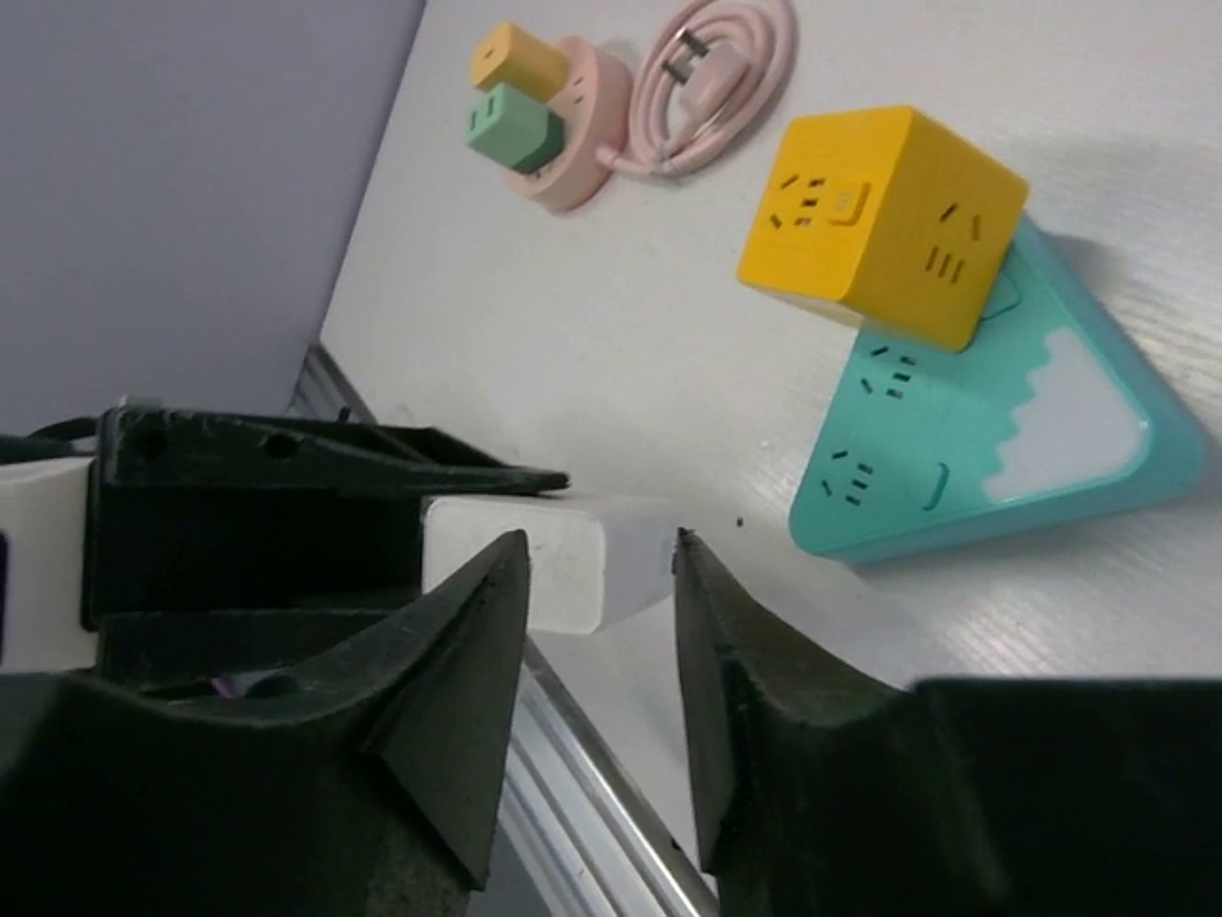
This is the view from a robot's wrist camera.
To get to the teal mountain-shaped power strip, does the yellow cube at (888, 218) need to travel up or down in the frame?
down

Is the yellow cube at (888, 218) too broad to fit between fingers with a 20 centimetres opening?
no

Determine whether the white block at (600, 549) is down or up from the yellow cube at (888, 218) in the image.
down

